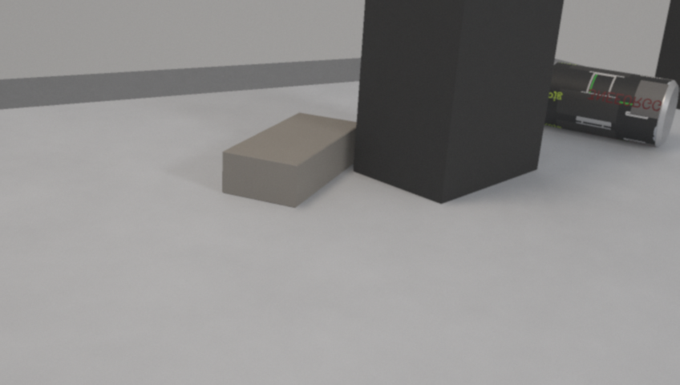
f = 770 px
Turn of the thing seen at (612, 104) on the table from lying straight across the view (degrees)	33
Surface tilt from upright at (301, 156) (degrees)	89
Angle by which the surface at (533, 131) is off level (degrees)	90
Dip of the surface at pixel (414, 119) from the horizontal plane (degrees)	90
